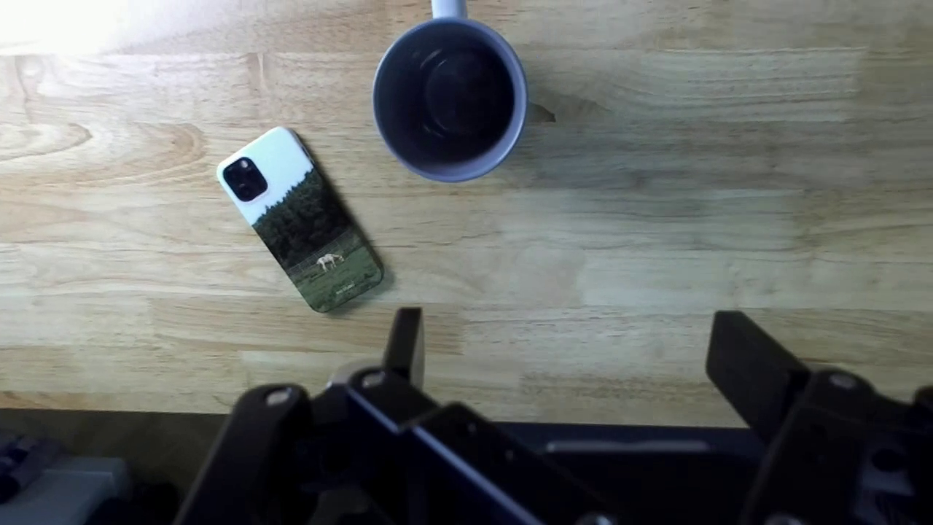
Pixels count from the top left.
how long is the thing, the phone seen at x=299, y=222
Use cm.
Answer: close to 15.0cm
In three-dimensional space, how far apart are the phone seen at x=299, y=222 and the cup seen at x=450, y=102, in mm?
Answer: It comes to 157mm.
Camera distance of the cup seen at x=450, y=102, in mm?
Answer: The cup seen at x=450, y=102 sits about 399mm away.
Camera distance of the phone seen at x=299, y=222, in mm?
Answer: Around 439mm.
